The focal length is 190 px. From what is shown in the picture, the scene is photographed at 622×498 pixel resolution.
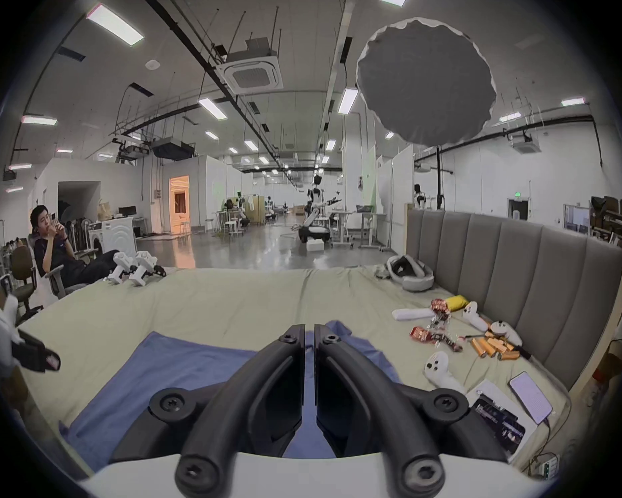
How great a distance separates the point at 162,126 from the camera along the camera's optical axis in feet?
15.151

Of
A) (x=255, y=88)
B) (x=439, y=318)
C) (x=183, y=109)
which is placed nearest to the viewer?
(x=439, y=318)

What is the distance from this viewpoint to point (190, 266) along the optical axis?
9.572 ft

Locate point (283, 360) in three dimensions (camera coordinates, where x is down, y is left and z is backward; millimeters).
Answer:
(49, 12, -74)

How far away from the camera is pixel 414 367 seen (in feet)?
1.141

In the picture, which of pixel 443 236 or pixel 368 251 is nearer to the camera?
pixel 443 236

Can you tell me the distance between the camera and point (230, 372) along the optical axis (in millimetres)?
342

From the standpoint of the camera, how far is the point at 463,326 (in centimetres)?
45.1

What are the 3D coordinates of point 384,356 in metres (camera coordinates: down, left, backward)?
(0.265, -0.183, -0.401)

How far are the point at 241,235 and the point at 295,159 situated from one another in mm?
4012

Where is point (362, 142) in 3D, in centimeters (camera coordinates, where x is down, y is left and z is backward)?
(-350.6, -170.0, -554.8)

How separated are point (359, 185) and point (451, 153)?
5.103m

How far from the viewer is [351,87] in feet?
9.887

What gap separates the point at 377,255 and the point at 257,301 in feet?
9.774

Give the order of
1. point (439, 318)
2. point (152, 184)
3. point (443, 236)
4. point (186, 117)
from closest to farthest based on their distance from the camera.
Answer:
point (439, 318) < point (443, 236) < point (186, 117) < point (152, 184)

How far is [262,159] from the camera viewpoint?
7.124 m

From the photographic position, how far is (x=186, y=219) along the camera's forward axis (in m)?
6.448

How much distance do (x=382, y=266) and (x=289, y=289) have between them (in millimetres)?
574

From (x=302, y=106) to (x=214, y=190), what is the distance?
4.602 m

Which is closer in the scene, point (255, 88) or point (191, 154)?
point (255, 88)

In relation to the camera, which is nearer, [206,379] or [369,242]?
[206,379]

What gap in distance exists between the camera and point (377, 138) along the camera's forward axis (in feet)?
19.380

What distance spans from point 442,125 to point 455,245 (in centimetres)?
76.0
